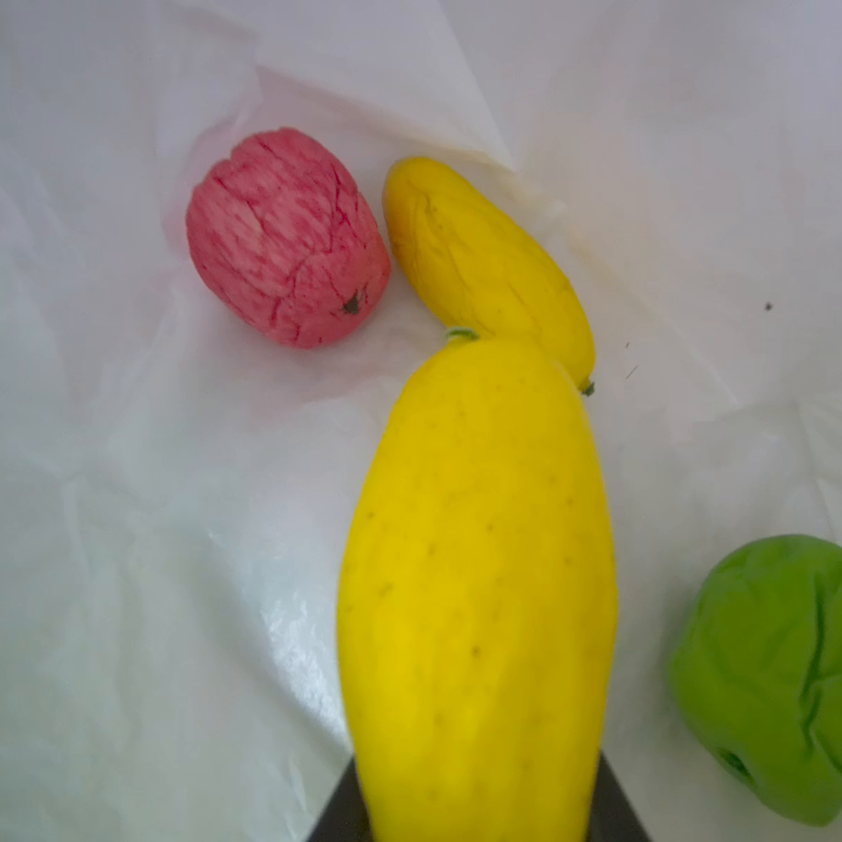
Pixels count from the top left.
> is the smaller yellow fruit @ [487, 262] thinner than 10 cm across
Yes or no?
yes
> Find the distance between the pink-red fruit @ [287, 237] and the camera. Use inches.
6.1 in
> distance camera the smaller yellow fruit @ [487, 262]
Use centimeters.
18.3 cm
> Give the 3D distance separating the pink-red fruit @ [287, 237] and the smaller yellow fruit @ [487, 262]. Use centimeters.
7.2 cm
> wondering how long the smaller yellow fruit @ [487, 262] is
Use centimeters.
11.4 cm
